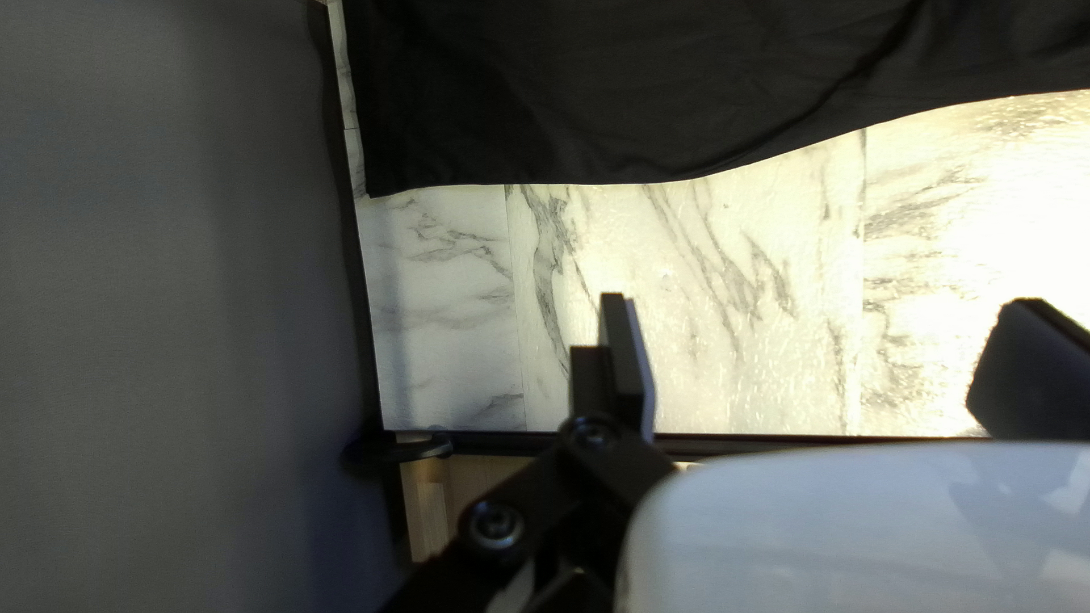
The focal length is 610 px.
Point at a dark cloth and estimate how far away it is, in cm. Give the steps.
Position in the image: (539, 90)
Edges: (356, 97), (993, 97)
Size in the image = 993 - 356 = 637 px
Physical size ≈ 53.4 cm
Depth = focal length · physical size / size in the image = 610 · 53.4 / 637 = 51.1 cm
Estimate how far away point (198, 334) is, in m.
0.46
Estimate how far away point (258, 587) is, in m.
0.52
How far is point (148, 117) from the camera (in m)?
0.42
